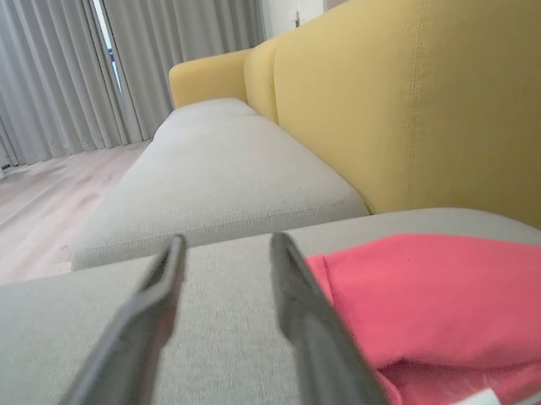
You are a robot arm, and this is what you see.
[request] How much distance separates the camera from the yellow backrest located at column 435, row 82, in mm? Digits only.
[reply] 501
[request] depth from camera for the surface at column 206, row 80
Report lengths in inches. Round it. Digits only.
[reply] 103
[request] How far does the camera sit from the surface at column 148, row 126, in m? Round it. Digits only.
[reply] 3.46
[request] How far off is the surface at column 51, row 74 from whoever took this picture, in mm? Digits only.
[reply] 3127
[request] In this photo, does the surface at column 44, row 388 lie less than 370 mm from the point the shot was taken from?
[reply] Yes
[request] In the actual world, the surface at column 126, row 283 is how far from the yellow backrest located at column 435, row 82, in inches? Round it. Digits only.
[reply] 19
